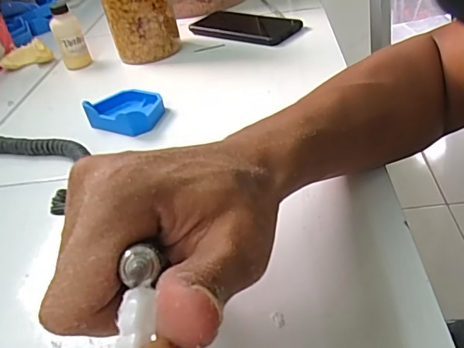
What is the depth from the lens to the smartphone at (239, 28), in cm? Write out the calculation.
Edges: (195, 21), (296, 34)
Real size across the view ≈ 15.1 cm
Apparent size = sqrt((296 - 195)^2 + (34 - 21)^2) = 102 px
Focal length ≈ 470 px
Distance = focal length * real size / apparent size = 470 * 15.1 / 102 = 69.6 cm
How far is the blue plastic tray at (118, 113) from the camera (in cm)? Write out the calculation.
Edges: (89, 123), (164, 103)
Real size across the view ≈ 8.2 cm
Apparent size = sqrt((164 - 89)^2 + (123 - 103)^2) = 78 px
Distance = focal length * real size / apparent size = 470 * 8.2 / 78 = 49.4 cm
